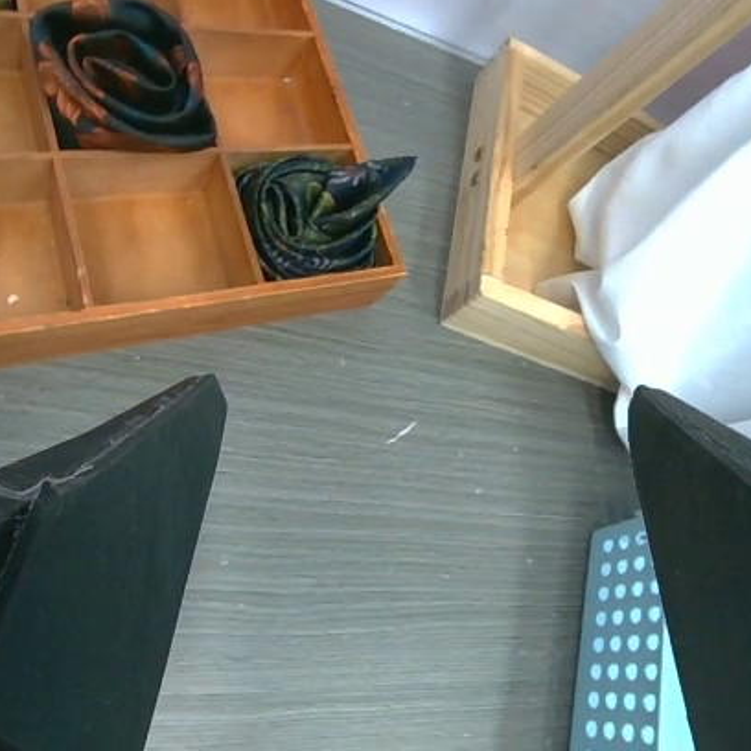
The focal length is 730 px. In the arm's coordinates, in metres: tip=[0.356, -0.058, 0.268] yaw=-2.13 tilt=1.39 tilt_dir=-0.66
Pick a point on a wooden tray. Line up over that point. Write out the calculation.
Wooden tray: pixel (2, 249)
Spot straight below the gripper: (175, 560)
Gap right in the picture ≈ -0.111 m
Gap up in the picture ≈ 0.142 m
Picture right, in the arm's axes = (cos(yaw), sin(yaw)) = (cos(-2.13), sin(-2.13)) = (-0.531, -0.848)
Picture up, in the arm's axes = (-sin(yaw), cos(yaw)) = (0.848, -0.531)
Move = gap right × picture right + gap up × picture up = -0.111 × (-0.531, -0.848) + 0.142 × (0.848, -0.531) = (0.179, 0.019) m
Goal = tip + move = (0.356, -0.058) + (0.179, 0.019) = (0.535, -0.039) m
Length of the move = √(0.179² + 0.019²) = 0.180 m
Already lined up (within 0.02 m)? 0.180 ≥ 0.02, so no
